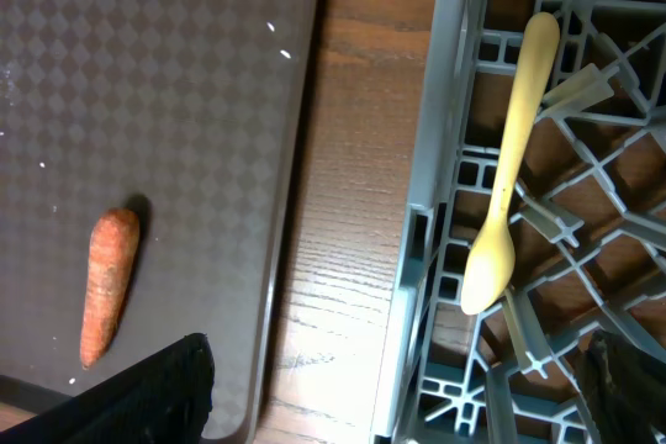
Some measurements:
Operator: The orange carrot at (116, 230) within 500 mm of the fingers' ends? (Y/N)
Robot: Y.
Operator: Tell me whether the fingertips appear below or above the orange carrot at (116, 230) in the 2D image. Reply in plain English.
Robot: The fingertips appear below the orange carrot at (116, 230) in the 2D image.
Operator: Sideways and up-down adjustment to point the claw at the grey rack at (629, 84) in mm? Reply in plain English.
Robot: The lateral and vertical move bringing the gripper in line with the grey rack at (629, 84) is 118 mm right and 51 mm up.
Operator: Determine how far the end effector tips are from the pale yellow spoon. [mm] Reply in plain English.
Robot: The pale yellow spoon sits 127 mm from the gripper's fingertips.
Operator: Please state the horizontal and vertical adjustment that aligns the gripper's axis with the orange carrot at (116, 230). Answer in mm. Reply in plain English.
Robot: To center the orange carrot at (116, 230) on the tool axis, the gripper moves 179 mm left and 41 mm down.
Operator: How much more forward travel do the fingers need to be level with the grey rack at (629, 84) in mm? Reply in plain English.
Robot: Measured along the approach axis, the fingertips are short of the grey rack at (629, 84) by 137 mm.
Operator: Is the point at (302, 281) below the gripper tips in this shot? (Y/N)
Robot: N.
